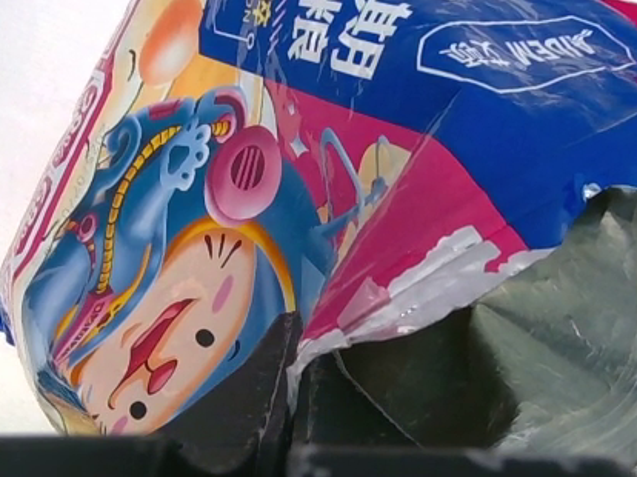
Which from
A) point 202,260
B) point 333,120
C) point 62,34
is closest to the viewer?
point 333,120

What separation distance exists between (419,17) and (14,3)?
348 mm

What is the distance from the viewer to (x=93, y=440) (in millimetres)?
34

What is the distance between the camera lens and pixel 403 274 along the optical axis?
0.106 metres

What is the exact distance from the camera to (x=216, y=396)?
0.093 meters

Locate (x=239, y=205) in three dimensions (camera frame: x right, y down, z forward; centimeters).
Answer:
(-2.1, -0.9, 16.2)

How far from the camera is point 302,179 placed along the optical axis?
14.9 cm

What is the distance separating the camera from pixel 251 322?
152 mm

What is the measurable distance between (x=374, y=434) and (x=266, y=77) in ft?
0.360

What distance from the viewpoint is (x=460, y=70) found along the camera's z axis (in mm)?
124

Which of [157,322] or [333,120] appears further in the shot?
[157,322]

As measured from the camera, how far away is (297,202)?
14.9 centimetres

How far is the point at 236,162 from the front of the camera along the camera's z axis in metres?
0.166

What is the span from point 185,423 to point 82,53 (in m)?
0.372

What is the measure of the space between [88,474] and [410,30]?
0.400 ft

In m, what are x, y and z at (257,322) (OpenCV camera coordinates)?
(-0.015, 0.021, 0.151)

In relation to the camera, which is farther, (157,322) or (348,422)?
(157,322)

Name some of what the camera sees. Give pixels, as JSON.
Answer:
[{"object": "bag", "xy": [420, 117]}]
